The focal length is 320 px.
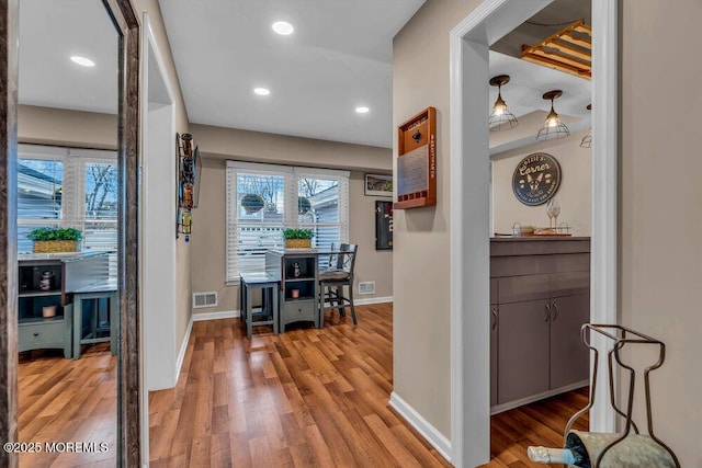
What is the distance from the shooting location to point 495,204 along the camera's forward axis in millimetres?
4727

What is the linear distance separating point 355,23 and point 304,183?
2932mm

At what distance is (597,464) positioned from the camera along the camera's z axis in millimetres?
646

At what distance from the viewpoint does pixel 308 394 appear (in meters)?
2.30

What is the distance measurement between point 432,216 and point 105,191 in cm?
150

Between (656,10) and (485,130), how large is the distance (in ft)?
2.65

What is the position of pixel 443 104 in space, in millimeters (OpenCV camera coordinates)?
(496, -693, 1690)

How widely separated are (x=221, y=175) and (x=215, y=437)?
11.1 ft

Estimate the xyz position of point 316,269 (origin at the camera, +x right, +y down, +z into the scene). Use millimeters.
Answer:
(-423, 430, 3867)

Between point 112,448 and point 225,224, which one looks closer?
point 112,448

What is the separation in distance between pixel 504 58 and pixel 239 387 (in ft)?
10.6

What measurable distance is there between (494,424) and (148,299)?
8.18ft

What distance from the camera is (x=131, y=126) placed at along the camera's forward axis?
52.2 inches

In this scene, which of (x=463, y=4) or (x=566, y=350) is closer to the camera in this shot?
(x=463, y=4)

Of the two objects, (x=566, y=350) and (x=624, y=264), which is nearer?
(x=624, y=264)

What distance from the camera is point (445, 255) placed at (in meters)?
1.68

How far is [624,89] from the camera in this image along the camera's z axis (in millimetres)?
881

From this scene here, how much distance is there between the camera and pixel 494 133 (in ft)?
13.3

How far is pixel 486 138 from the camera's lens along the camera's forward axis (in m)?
1.63

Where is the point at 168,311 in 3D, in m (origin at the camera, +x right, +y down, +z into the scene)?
(-1.38, 0.59, 2.39)

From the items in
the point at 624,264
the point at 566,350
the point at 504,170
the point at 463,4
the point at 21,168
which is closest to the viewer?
the point at 21,168

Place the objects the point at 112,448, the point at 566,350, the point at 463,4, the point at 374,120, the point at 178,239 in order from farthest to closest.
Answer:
the point at 374,120 > the point at 178,239 > the point at 566,350 > the point at 463,4 > the point at 112,448

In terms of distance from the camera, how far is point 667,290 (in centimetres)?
79
